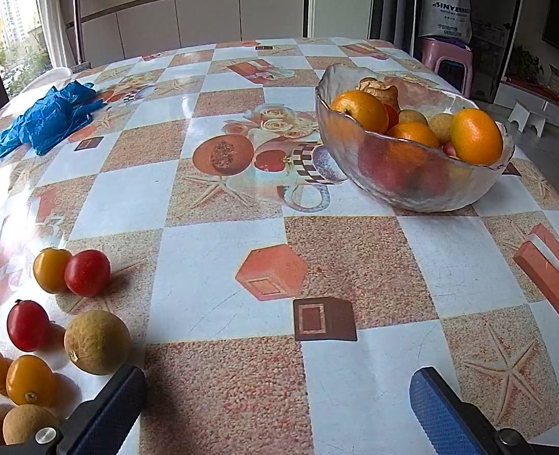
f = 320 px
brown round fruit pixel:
(97,341)
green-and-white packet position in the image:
Can't see any green-and-white packet.
